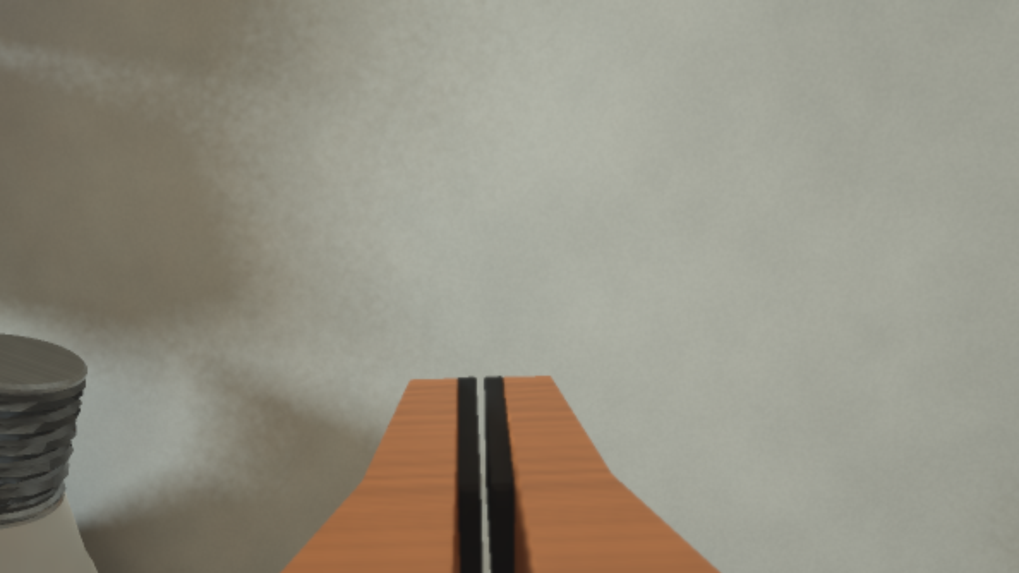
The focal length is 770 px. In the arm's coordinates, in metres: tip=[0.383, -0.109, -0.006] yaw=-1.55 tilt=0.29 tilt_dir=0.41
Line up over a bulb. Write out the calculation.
Bulb: at (6, 481)
Going straight down, the gripper lands at: (504, 346)
Error right in the picture ≈ -0.081 m
Error up in the picture ≈ -0.016 m
Picture right, in the arm's axes = (cos(yaw), sin(yaw)) = (cos(-1.55), sin(-1.55)) = (0.021, -1.000)
Picture up, in the arm's axes = (-sin(yaw), cos(yaw)) = (1.000, 0.021)
Move = error right × picture right + error up × picture up = -0.081 × (0.021, -1.000) + (-0.016) × (1.000, 0.021) = (-0.018, 0.081) m
New position = tip + move = (0.383, -0.109) + (-0.018, 0.081) = (0.365, -0.028) m
Length of the move = √((-0.018)² + 0.081²) = 0.083 m
Already lined up (within 0.02 m)? 0.083 ≥ 0.02, so no
